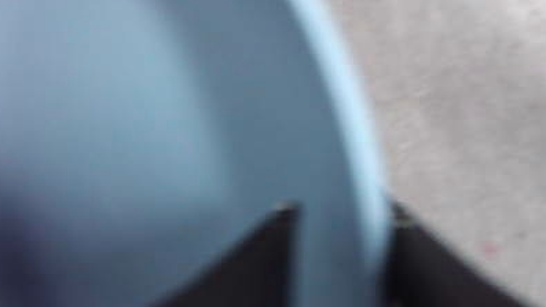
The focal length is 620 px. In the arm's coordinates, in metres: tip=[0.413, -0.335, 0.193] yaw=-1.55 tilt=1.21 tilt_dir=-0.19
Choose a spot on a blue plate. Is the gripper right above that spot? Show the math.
Blue plate: at (99, 113)
Spot straight below the gripper: (346, 249)
Gap right in the image ≈ -0.051 m
Gap up in the image ≈ 0.062 m
Image right, in the arm's axes = (cos(yaw), sin(yaw)) = (cos(-1.55), sin(-1.55)) = (0.021, -1.000)
Image up, in the arm's axes = (-sin(yaw), cos(yaw)) = (1.000, 0.021)
Move = gap right × image right + gap up × image up = -0.051 × (0.021, -1.000) + 0.062 × (1.000, 0.021) = (0.061, 0.052) m
New position = tip + move = (0.413, -0.335) + (0.061, 0.052) = (0.474, -0.283) m
Length of the move = √(0.061² + 0.052²) = 0.080 m
Lined up (within 0.02 m)? 0.080 ≥ 0.02, so no
